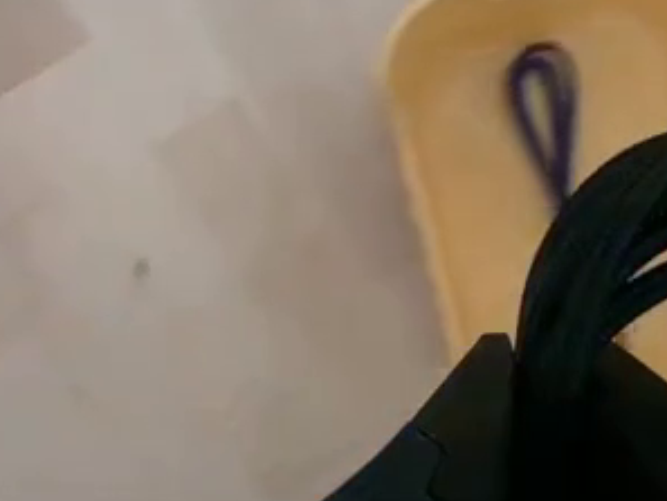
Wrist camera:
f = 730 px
> How far does the camera sit from the spot at column 230, row 113? (Unit: cm) Reply in plain English.
32.5 cm or so.
> I want to know how far the spot at column 508, row 466 is from the camera. (Unit: cm) Reply in plain English.
Its depth is about 7.0 cm.
> I'd like the distance from the camera to the spot at column 398, row 88. (Unit: cm) Reply in plain English.
Its depth is about 27.0 cm.
> Based on this photo, what's the distance between the spot at column 398, row 88 and the spot at column 477, row 277? (Unit: cm) Reply in plain English.
9.9 cm
